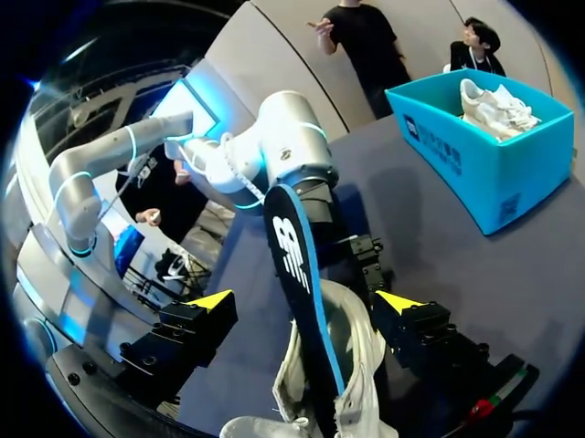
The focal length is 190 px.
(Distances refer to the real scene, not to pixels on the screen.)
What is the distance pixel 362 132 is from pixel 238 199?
505 mm

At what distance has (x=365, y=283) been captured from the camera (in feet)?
0.64

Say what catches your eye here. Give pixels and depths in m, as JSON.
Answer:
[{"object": "insole", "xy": [294, 259], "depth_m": 0.131}]

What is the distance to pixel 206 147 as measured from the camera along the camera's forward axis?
1.349ft

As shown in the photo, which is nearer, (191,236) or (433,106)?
(433,106)

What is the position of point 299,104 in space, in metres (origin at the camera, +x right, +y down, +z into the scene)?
(-0.009, -0.193, 0.267)

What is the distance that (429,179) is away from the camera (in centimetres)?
30.6

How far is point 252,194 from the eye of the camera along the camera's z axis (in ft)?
1.04

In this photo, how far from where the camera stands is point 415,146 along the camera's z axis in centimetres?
36.6

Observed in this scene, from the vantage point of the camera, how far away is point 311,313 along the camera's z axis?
12.0 centimetres

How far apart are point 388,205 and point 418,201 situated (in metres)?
0.06

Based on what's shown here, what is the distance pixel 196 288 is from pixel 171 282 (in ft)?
1.47

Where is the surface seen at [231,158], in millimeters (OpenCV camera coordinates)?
(-112, -101, 267)

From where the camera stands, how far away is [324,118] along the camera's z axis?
1.31m

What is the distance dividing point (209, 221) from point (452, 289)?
1.23 m

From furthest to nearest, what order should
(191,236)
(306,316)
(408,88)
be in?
(191,236) > (408,88) > (306,316)

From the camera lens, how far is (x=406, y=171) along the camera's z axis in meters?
0.36

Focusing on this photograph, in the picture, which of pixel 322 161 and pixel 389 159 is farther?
pixel 389 159
